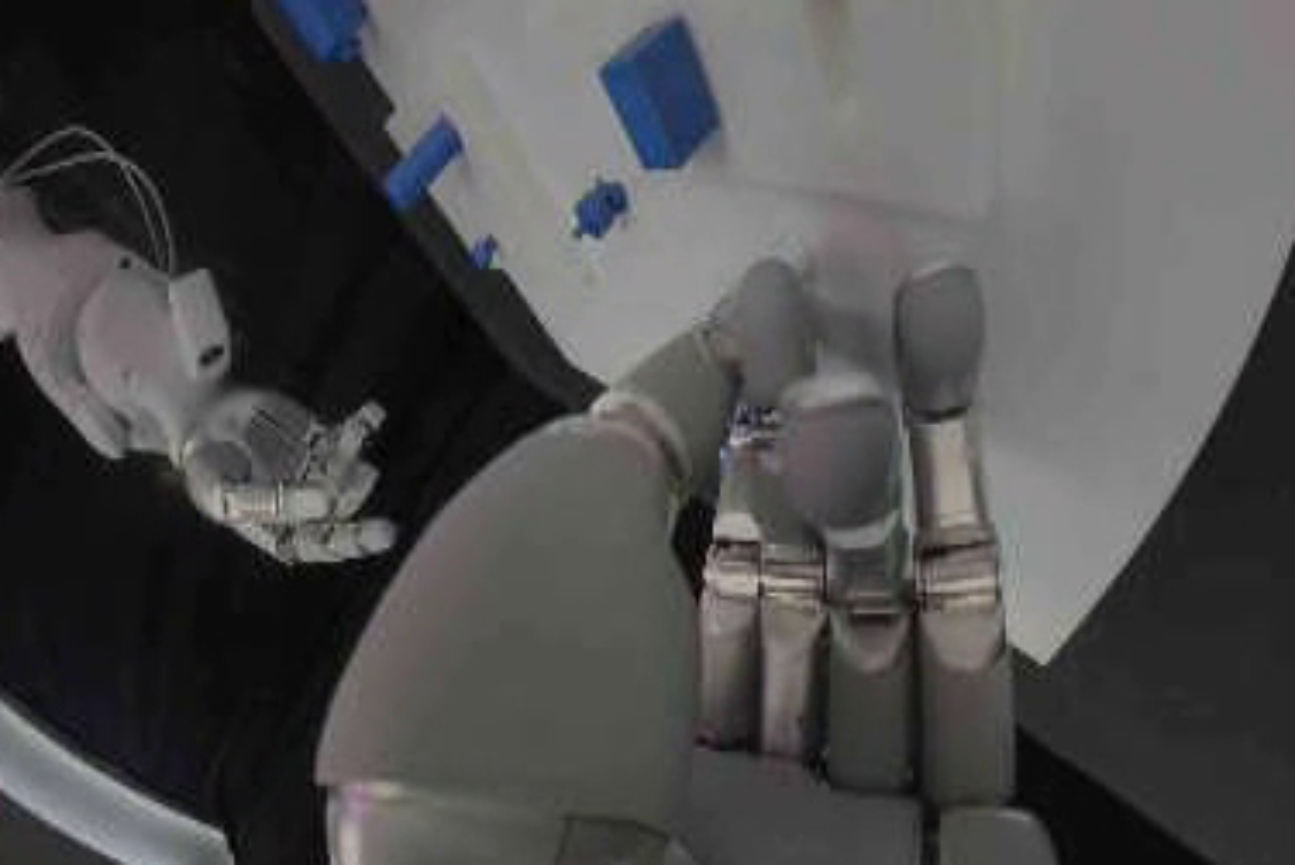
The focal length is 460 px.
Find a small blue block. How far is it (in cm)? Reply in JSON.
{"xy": [656, 87], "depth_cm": 7.9}
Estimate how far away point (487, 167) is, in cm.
18.7
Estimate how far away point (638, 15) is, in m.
0.084
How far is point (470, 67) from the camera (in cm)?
14.9
